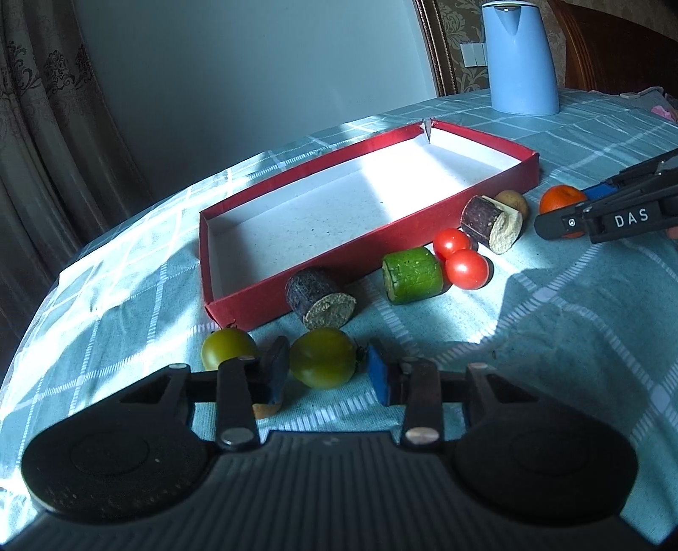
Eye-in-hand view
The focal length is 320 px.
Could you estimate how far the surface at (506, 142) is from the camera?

That's 10.9 inches.

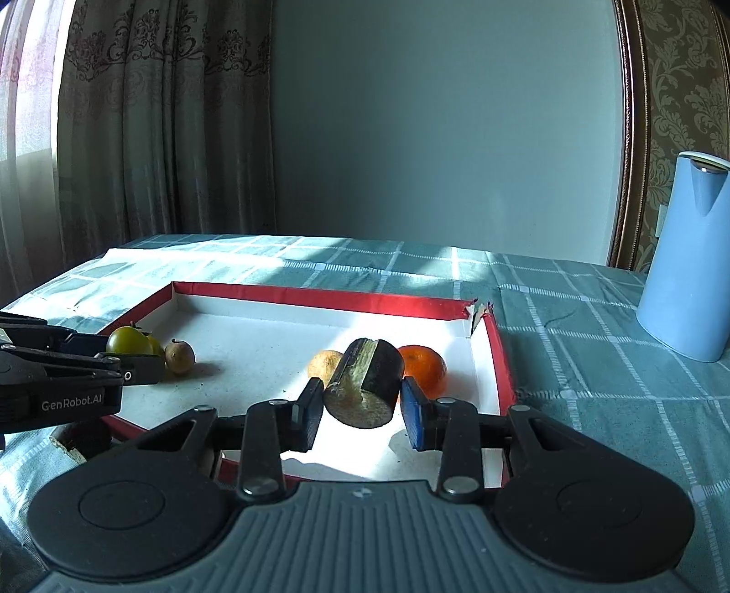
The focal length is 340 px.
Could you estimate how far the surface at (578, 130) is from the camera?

That's 28.3 inches.

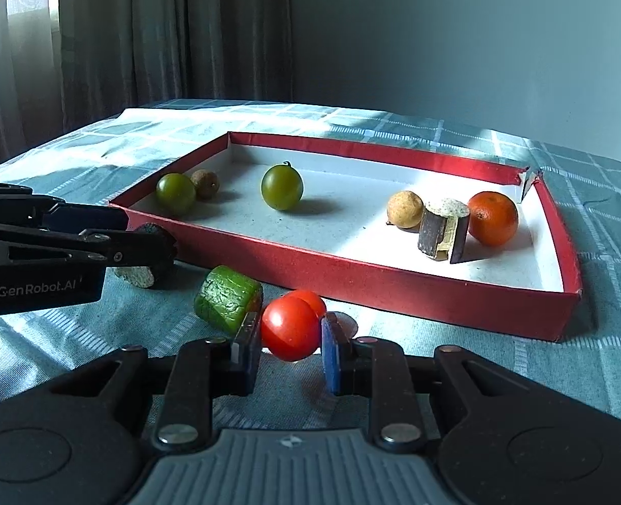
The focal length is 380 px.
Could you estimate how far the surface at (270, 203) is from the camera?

That's 11.7 inches.

